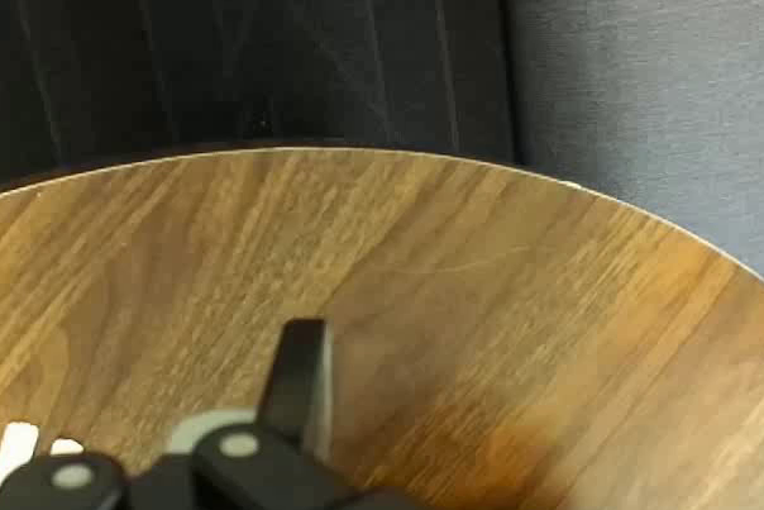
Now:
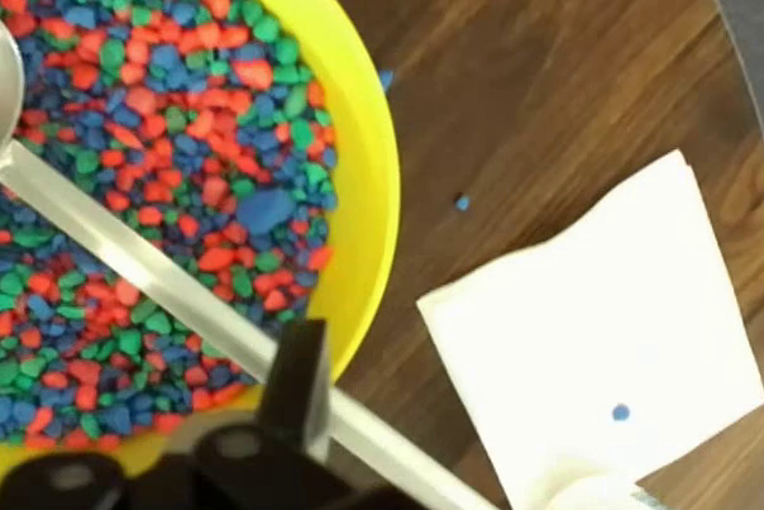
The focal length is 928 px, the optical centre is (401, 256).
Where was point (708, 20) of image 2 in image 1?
out of view
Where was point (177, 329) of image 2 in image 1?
out of view
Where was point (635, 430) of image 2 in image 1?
out of view
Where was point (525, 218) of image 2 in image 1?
out of view
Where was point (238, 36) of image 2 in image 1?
out of view
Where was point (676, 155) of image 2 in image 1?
out of view
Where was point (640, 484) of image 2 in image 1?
out of view
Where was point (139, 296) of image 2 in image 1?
out of view
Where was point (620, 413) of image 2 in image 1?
out of view
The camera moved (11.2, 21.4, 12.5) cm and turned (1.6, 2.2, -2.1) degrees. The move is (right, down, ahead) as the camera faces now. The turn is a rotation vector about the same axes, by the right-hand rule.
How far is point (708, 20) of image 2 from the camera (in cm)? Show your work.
In image 1: out of view, so can't triangulate
Depth by eye ≈ 35.9 cm
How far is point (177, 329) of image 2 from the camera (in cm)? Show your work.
In image 1: out of view, so can't triangulate
Depth by eye ≈ 27.8 cm
